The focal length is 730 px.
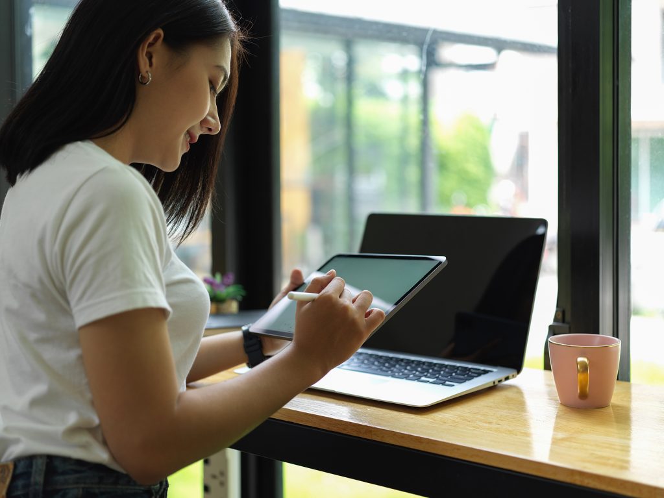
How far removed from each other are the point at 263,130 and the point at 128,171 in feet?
3.81

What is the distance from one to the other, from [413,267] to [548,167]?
0.43m

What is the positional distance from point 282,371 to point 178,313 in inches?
5.6

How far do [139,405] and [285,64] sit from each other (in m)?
1.49

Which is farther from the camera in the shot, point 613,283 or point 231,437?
point 613,283

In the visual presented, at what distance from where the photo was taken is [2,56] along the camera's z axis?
164 cm

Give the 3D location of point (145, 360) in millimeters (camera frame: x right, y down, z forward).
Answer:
(-173, 103, 674)

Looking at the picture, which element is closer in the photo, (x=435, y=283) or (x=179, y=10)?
(x=179, y=10)

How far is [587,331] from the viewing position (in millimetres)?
1329

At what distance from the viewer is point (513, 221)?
51.4 inches

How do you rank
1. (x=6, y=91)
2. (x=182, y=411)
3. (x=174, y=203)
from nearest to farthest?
(x=182, y=411) < (x=174, y=203) < (x=6, y=91)

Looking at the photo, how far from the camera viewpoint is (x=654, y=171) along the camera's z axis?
1.29m

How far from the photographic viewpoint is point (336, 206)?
2.37 meters

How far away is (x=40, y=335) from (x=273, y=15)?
50.7 inches

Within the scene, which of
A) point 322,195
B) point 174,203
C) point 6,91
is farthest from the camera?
point 322,195

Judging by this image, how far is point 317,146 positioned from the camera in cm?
248

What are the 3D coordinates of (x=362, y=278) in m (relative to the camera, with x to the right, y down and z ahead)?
(0.05, 0.05, 1.25)

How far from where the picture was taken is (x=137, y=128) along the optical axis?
2.80 feet

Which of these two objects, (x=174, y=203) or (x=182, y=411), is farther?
(x=174, y=203)

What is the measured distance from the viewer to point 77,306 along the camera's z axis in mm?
678

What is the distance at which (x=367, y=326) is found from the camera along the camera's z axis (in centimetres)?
89

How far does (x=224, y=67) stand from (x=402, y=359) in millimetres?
626

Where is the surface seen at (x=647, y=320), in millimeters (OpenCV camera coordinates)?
(574, 130, 1320)
